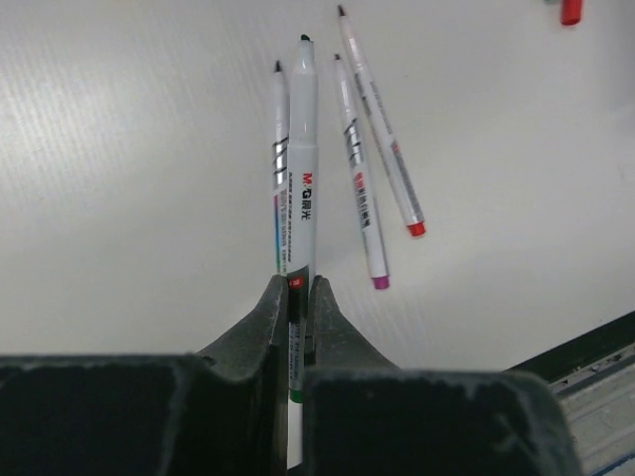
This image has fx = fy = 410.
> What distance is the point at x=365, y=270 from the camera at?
23.6 centimeters, roughly.
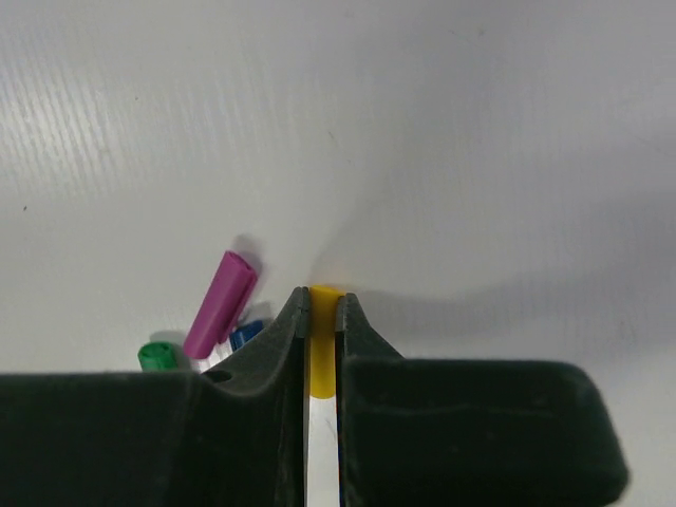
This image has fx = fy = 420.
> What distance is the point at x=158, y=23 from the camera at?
14.1 centimeters, roughly.
